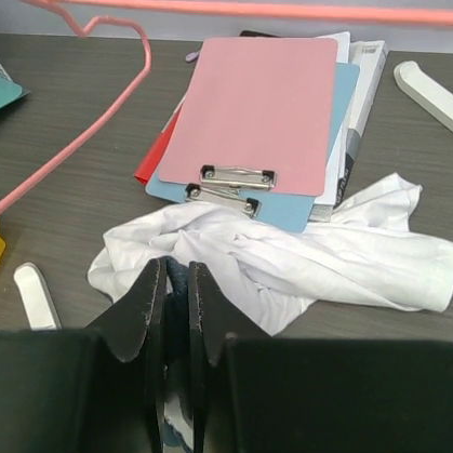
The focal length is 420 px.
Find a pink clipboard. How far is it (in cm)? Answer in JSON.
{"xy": [256, 110], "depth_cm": 61.4}
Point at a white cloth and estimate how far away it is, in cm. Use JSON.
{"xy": [362, 258], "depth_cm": 44.8}
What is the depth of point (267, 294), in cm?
47.2
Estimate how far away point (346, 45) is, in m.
0.66
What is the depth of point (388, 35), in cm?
65.5
